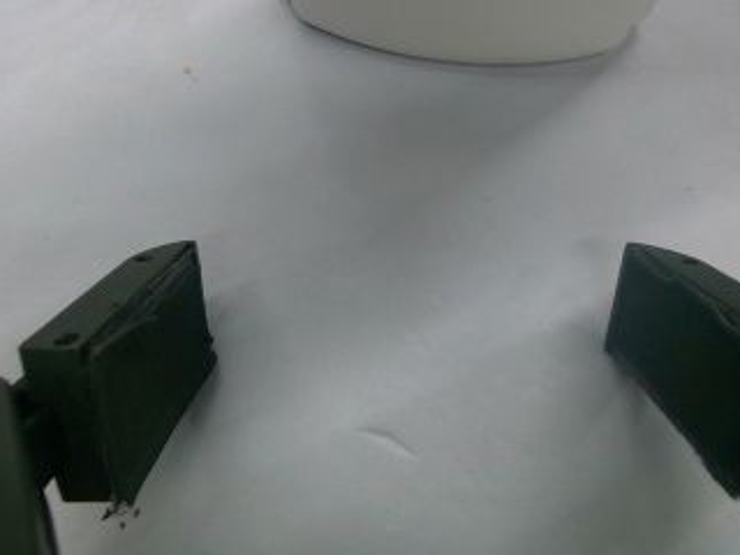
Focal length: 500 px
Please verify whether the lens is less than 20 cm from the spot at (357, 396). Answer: yes
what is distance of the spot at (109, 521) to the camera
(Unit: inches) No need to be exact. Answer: 3 in
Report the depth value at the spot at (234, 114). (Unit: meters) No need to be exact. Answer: 0.13 m
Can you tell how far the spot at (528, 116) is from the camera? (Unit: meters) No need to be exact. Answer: 0.13 m
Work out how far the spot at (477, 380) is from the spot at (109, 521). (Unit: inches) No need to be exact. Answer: 3 in
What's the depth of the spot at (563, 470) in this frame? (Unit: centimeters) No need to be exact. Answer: 9 cm
